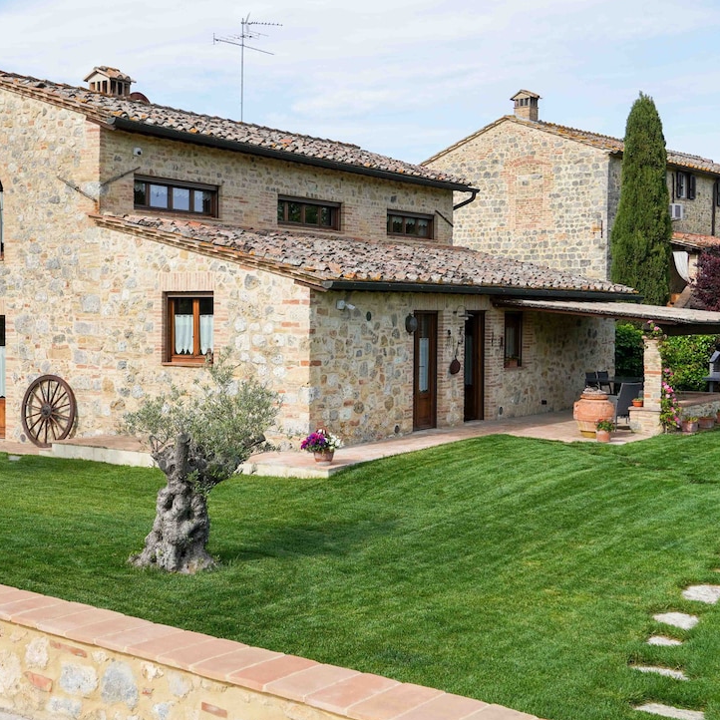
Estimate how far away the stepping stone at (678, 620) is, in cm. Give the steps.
Endpoints: (654, 614), (696, 624)
True span ≈ 31.1 cm
Apparent span = √((696 − 654)² + (624 − 614)²) = 43 px
Focal length ≈ 930 px
Depth = focal length × true span / apparent span = 930 × 31.1 / 43 = 672.6 cm
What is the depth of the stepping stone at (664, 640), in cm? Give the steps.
Endpoints: (647, 640), (681, 640)
True span ≈ 22.7 cm
Apparent span = 681 − 647 = 34 px
Depth = focal length × true span / apparent span = 930 × 22.7 / 34 = 620.9 cm
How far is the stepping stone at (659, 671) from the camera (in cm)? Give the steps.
Endpoints: (630, 665), (687, 677)
True span ≈ 35.4 cm
Apparent span = √((687 − 630)² + (677 − 665)²) = 58 px
Depth = focal length × true span / apparent span = 930 × 35.4 / 58 = 567.6 cm
